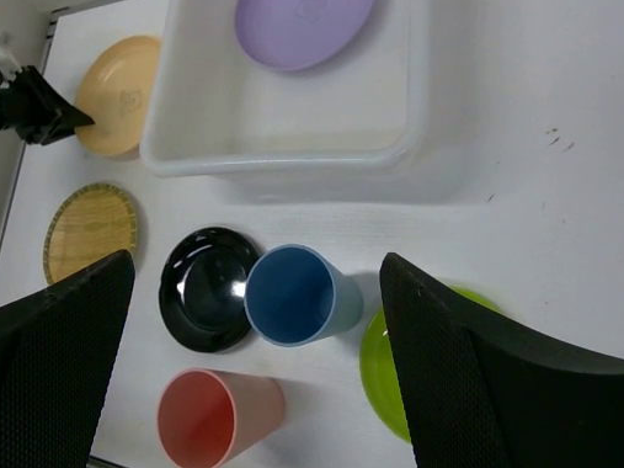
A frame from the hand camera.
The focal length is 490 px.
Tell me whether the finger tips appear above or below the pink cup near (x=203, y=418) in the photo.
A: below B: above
B
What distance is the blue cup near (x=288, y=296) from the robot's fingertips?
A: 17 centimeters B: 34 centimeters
B
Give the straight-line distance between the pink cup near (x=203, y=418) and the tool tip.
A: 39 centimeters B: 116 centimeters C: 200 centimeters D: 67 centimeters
A
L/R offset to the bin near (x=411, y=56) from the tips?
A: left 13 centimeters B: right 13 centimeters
B
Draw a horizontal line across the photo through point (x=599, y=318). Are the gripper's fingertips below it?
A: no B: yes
A
